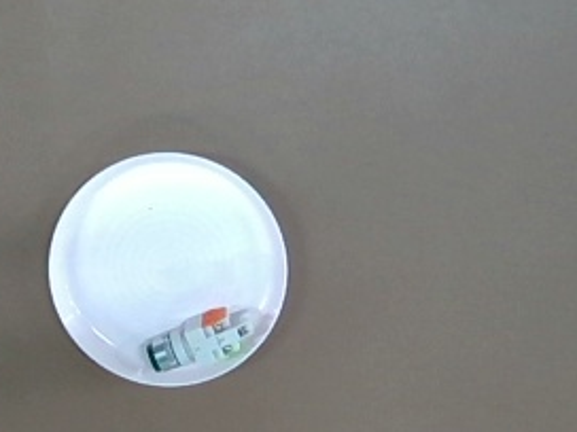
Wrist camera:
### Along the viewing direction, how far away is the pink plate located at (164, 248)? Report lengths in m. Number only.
0.637

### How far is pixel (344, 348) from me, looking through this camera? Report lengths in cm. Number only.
66.5

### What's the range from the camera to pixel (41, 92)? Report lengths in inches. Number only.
24.3

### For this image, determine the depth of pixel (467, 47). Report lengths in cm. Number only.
63.6

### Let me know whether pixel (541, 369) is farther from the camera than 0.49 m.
yes

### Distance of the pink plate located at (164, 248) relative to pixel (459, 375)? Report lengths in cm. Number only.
25.7

